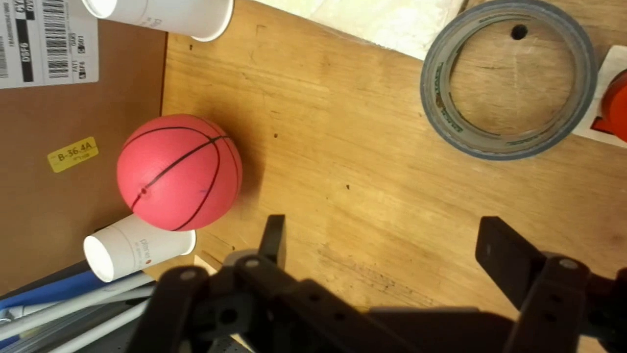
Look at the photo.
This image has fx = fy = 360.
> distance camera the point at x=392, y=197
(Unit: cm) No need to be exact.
approx. 31 centimetres
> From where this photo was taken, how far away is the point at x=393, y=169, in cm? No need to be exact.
approx. 30 centimetres
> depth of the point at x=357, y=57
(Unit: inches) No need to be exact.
approx. 12 inches
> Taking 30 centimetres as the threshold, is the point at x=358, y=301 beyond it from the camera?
yep
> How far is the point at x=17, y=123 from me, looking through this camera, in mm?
approx. 324 millimetres
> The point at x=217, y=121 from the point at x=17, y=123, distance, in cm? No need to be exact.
approx. 18 centimetres
